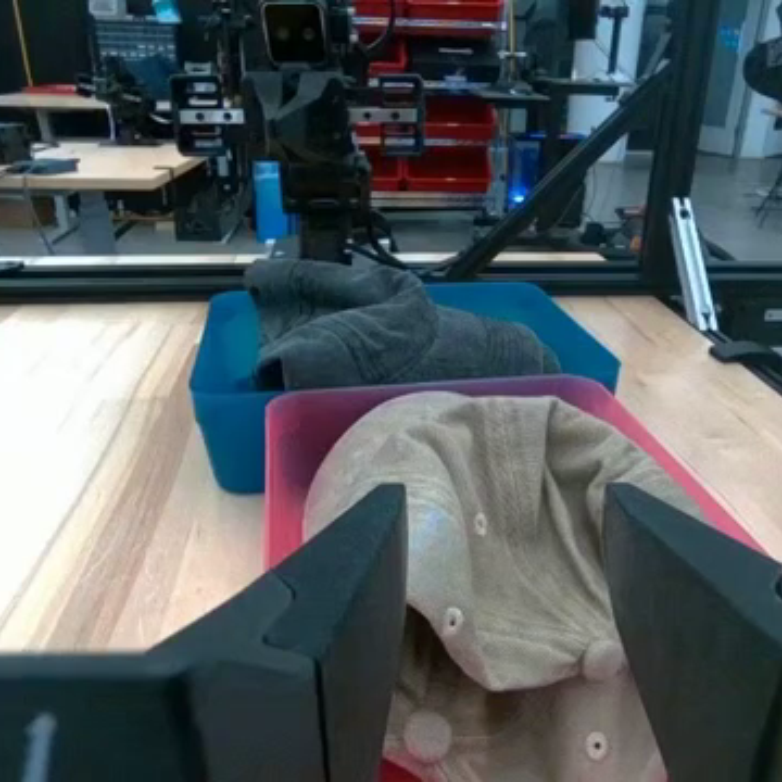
Input: Sideways distance, fingertips to the tan hat at pixel 513,648 in millimetres? Return JSON. Positive means left.
Output: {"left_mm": -11}
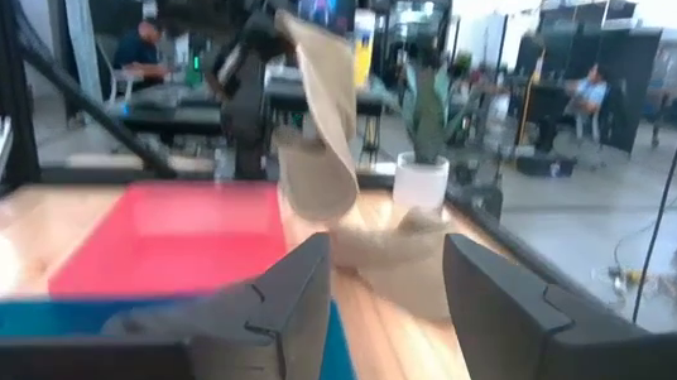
Input: Sideways distance, fingertips to the tan hat at pixel 394,255 in millimetres? Return JSON. Positive means left.
Output: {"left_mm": -37}
